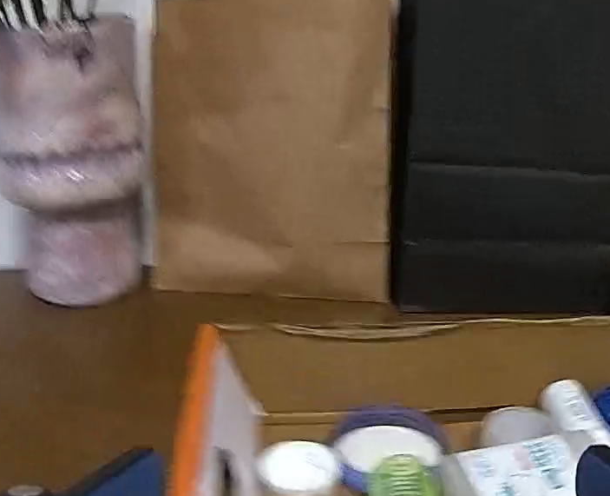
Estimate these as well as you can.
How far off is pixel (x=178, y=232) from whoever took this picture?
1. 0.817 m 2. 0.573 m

2. 0.573 m

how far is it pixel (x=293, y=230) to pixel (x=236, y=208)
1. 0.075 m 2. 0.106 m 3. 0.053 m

3. 0.053 m

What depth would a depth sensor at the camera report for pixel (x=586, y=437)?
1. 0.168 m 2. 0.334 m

2. 0.334 m

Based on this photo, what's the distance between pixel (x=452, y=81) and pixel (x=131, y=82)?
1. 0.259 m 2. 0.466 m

1. 0.259 m

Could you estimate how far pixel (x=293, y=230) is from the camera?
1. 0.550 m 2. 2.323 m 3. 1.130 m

1. 0.550 m

